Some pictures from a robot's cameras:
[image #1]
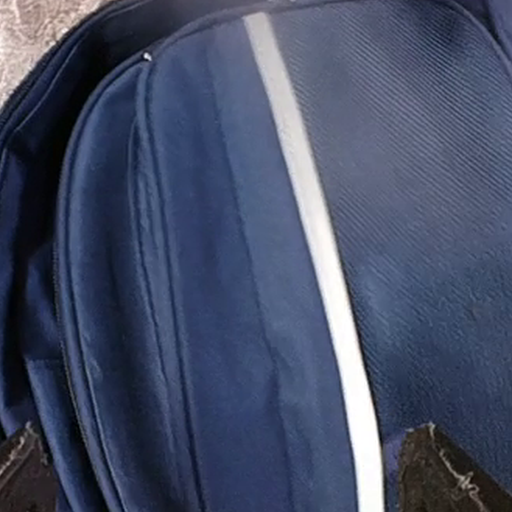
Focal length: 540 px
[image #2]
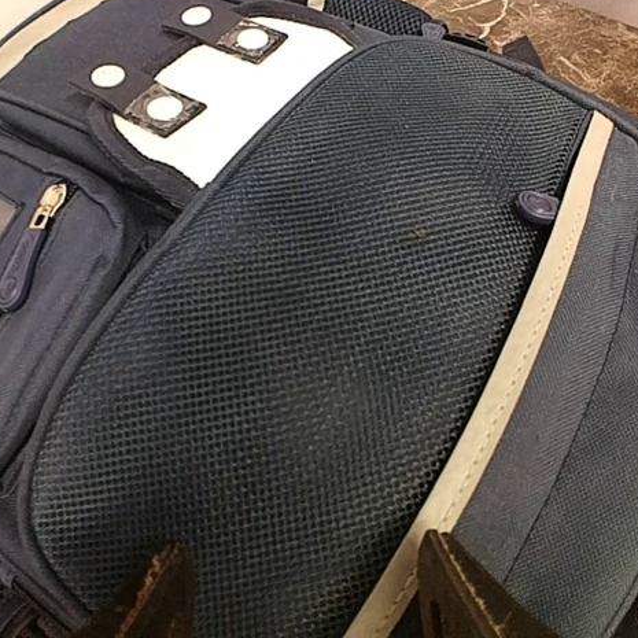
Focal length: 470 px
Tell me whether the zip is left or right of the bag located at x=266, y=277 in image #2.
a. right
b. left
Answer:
b.
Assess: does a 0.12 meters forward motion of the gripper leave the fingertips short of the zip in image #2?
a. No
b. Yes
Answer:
a.
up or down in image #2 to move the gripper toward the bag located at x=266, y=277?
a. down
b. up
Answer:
b.
